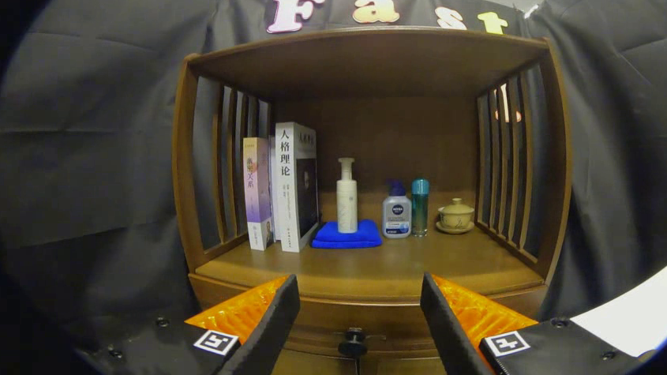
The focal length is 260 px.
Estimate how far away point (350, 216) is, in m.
0.537
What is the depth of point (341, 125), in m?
0.622
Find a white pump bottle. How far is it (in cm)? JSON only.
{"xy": [345, 185], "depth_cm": 53.7}
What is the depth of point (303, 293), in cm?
30.1
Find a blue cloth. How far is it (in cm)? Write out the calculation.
Pixel: (365, 238)
Opposite edges: (315, 235), (379, 233)
Apparent span = √((379 − 315)² + (235 − 233)²) = 64 px
Physical span ≈ 12.7 cm
Distance = focal length × physical span / apparent span = 260 × 12.7 / 64 = 51.6 cm
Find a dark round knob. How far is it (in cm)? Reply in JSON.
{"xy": [351, 349], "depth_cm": 26.5}
